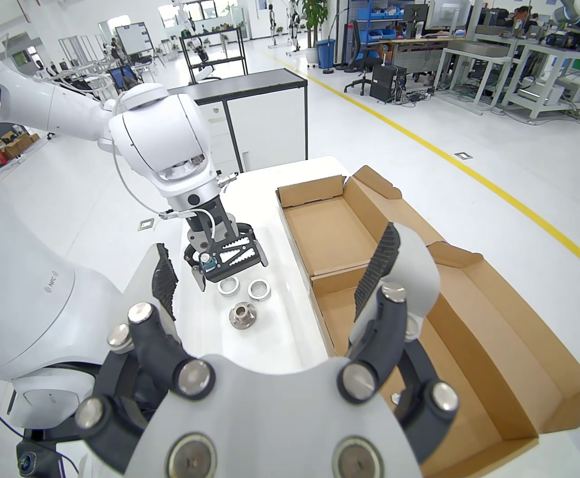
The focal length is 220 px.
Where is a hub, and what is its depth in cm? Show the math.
Pixel: (242, 315)
Edge pixels: (230, 322), (255, 309)
Size in the image = √((255 - 230)² + (322 - 309)²) = 28 px
Physical size ≈ 5.4 cm
Depth = focal length · physical size / size in the image = 220 · 5.4 / 28 = 42.4 cm
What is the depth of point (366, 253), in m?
0.530
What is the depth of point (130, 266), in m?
1.479
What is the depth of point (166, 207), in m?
1.888
